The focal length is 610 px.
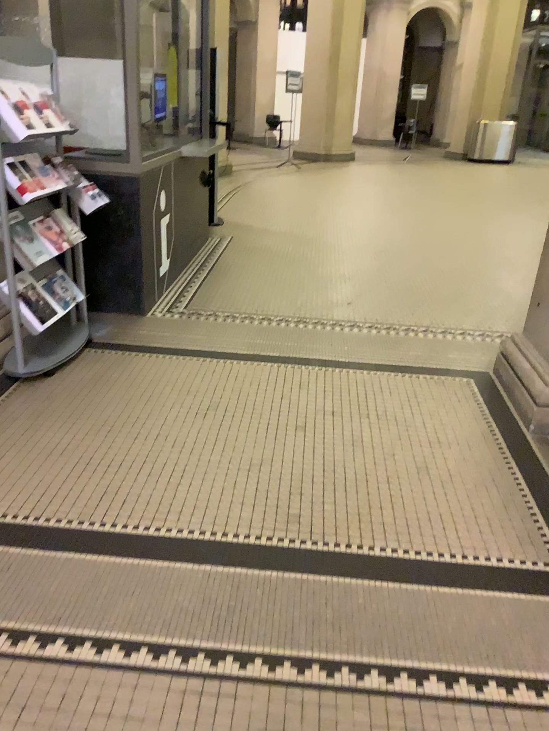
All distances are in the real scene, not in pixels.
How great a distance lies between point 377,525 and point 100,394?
5.13 ft

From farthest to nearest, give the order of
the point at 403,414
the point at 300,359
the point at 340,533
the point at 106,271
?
the point at 106,271, the point at 300,359, the point at 403,414, the point at 340,533

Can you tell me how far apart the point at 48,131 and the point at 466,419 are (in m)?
2.48

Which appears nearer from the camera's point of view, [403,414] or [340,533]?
[340,533]

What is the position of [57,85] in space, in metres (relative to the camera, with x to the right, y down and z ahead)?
(-1.20, -1.51, 3.36)

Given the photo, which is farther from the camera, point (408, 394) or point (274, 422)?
point (408, 394)

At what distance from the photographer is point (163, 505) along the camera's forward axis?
2.29 m

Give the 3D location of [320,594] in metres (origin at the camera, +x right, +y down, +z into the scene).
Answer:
(0.15, 0.75, 1.93)

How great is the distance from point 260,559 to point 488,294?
11.5 feet

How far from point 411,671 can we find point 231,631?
0.52 metres

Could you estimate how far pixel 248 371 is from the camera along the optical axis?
134 inches

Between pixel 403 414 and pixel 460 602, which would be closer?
pixel 460 602

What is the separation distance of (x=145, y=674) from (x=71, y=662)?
0.21m

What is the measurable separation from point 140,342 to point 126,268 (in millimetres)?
650

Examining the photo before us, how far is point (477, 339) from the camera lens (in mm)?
4027

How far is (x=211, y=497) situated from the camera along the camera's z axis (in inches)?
92.8

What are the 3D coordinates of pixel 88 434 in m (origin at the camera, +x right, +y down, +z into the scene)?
(-0.83, 0.34, 2.72)

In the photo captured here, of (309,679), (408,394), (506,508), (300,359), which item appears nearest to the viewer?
(309,679)

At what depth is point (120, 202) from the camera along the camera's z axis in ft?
12.9

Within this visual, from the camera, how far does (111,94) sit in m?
3.66

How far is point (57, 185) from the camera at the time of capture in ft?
10.1

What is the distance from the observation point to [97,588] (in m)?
1.89

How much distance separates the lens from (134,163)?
3.83 metres
